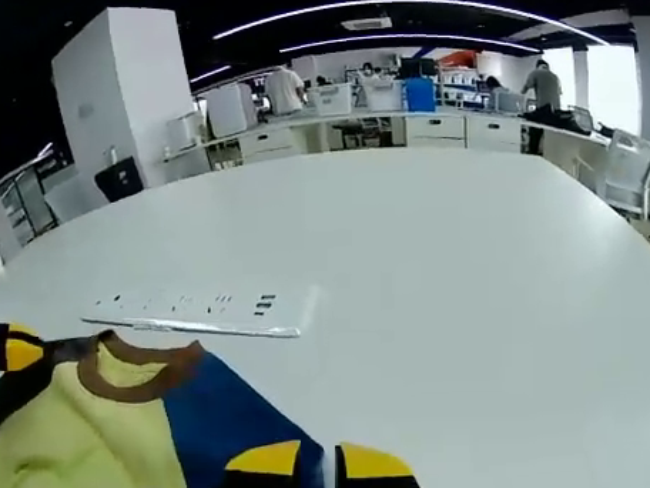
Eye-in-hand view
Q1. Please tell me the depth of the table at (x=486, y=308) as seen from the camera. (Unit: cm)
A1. Roughly 19 cm.

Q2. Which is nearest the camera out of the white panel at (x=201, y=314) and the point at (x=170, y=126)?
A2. It's the white panel at (x=201, y=314).

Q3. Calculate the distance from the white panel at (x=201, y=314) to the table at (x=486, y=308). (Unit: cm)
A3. approx 23 cm

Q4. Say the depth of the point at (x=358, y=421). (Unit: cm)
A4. 13 cm, roughly.

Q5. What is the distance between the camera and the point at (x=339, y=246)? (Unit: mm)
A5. Roughly 301 mm.

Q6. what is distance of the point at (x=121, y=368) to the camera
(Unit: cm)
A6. The depth is 18 cm.

